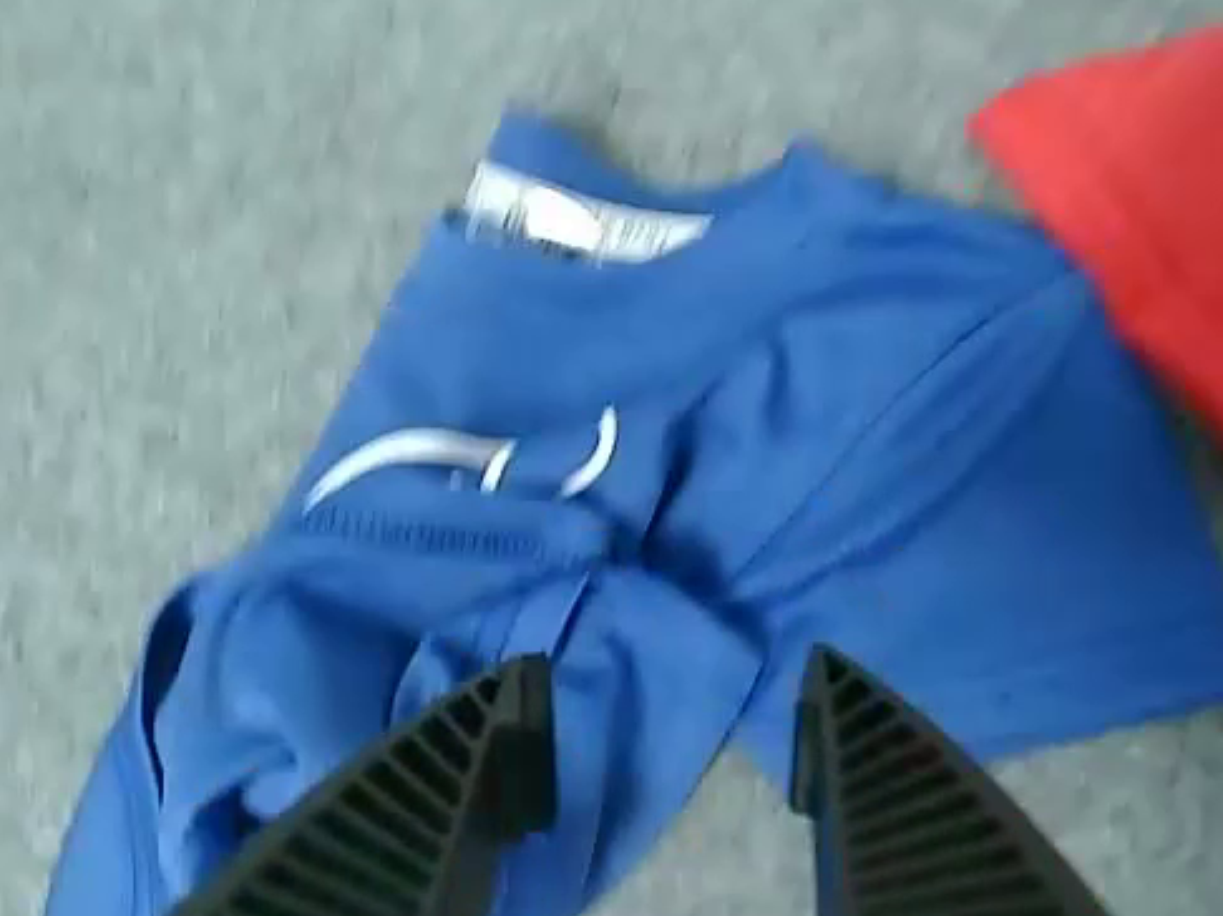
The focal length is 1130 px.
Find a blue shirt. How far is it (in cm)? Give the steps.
Pixel: (854, 421)
Edges: (131, 685), (1103, 319)
Size in pixels = sqrt((1103 - 131)^2 + (685 - 319)^2) = 1039 px
True size ≈ 24.0 cm
Depth = focal length * true size / size in pixels = 1130 * 24.0 / 1039 = 26.1 cm
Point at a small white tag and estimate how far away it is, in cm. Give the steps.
Pixel: (512, 202)
Edges: (469, 193), (684, 246)
Size in pixels = sqrt((684 - 469)^2 + (246 - 193)^2) = 221 px
True size ≈ 5.6 cm
Depth = focal length * true size / size in pixels = 1130 * 5.6 / 221 = 28.6 cm
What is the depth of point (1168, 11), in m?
0.272
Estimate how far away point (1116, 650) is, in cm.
24.5
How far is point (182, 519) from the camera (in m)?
0.321
